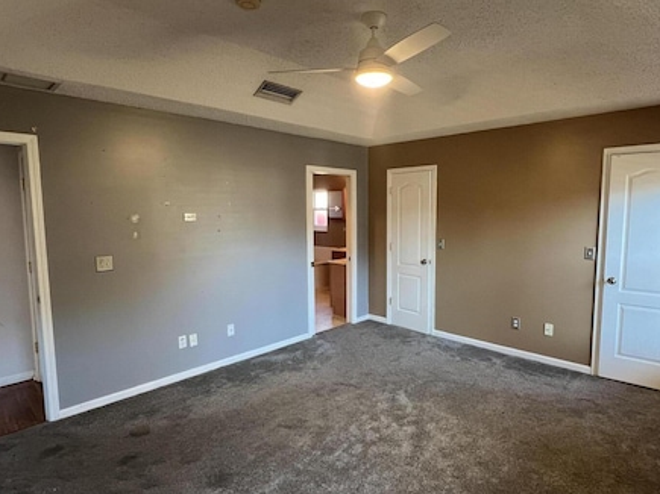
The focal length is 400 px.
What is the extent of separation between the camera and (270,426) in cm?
309

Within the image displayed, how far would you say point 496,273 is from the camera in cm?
446

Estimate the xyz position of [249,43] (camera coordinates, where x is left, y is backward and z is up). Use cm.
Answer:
(57, -287, 146)

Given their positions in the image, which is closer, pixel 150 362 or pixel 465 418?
pixel 465 418

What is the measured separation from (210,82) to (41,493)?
3003 millimetres

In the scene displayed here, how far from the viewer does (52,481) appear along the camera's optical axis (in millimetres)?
2530

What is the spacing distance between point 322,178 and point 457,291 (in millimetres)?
4380

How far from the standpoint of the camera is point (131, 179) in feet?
11.6

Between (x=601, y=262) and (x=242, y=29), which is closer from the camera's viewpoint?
(x=242, y=29)

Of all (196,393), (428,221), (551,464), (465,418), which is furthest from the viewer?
(428,221)

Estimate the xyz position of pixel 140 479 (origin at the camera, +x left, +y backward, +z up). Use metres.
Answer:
(1.15, -2.52, -1.43)

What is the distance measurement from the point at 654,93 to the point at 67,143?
4691mm

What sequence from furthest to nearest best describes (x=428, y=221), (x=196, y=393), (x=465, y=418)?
(x=428, y=221), (x=196, y=393), (x=465, y=418)

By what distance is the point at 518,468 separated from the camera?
8.18 feet

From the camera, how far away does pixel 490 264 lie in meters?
4.51

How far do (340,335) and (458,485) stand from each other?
115 inches

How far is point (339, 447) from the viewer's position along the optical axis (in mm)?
2782

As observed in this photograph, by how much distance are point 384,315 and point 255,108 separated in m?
3.34

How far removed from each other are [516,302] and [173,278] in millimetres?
3589

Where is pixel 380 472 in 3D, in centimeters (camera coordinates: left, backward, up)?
(-32, -251, -141)

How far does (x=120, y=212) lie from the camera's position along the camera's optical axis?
3.51 metres

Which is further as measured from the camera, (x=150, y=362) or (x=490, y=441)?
(x=150, y=362)

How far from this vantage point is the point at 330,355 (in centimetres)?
452
